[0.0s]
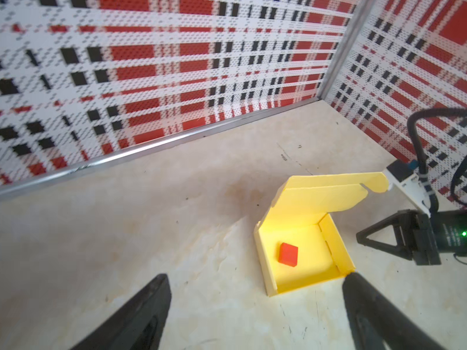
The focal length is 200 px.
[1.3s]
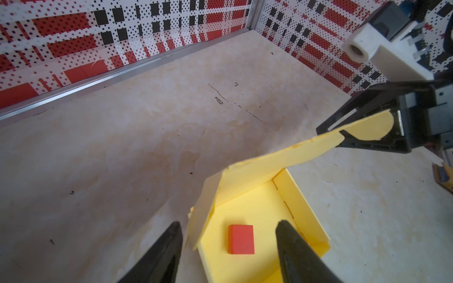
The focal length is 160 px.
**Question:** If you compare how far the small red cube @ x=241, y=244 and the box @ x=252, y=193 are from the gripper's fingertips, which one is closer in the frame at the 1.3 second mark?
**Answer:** the small red cube

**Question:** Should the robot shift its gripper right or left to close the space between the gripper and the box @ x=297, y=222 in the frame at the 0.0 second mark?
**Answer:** right

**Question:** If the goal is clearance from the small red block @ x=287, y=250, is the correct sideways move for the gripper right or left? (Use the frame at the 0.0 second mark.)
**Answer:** left

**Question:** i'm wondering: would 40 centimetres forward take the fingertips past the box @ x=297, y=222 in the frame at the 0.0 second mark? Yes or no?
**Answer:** yes

